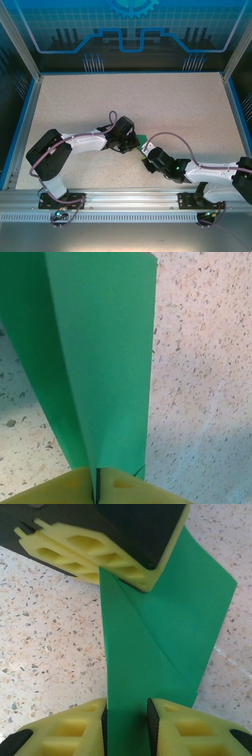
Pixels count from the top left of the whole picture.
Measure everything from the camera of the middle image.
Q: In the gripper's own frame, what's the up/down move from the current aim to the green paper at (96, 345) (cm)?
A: I'd say 2.8 cm up.
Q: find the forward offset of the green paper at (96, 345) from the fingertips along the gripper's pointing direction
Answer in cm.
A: 4.8 cm ahead.
